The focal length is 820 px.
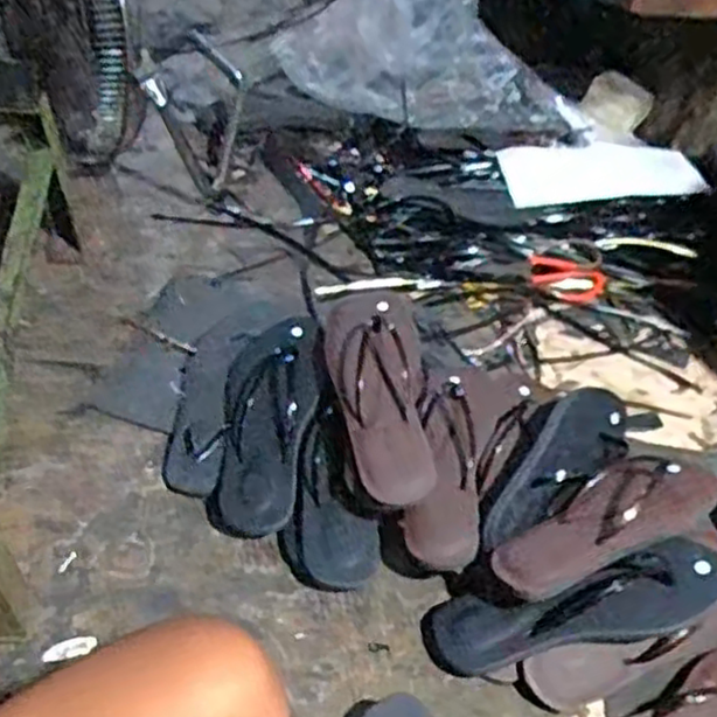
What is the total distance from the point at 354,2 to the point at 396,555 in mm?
980

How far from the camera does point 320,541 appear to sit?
2.588ft

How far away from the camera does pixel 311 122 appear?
4.670ft

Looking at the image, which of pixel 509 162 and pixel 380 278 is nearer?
pixel 380 278

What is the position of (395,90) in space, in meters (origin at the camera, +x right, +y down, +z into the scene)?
(0.059, -0.462, 1.489)

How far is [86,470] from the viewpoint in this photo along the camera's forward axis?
846mm

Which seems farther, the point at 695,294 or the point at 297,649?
the point at 695,294

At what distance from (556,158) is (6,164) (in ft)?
2.71

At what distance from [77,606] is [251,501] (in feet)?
0.64

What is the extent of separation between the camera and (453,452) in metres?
0.84

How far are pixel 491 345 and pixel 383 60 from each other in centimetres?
61.2

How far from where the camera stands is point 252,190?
1.32 meters

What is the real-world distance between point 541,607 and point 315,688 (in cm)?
21.1

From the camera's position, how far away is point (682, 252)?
4.123 ft

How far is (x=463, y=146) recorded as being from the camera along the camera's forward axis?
135.1cm

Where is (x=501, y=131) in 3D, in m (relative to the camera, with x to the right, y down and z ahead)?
(0.219, -0.352, 1.356)

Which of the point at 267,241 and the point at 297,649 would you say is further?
the point at 267,241

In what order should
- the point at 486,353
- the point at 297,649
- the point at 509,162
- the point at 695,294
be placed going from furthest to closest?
1. the point at 509,162
2. the point at 695,294
3. the point at 486,353
4. the point at 297,649

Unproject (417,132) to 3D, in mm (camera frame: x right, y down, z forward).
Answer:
(93, -370, 1413)

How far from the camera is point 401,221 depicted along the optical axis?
4.047 feet

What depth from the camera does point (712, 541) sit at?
2.534 ft

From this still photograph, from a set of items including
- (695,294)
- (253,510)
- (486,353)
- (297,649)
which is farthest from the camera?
(695,294)

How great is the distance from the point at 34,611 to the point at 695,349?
873mm
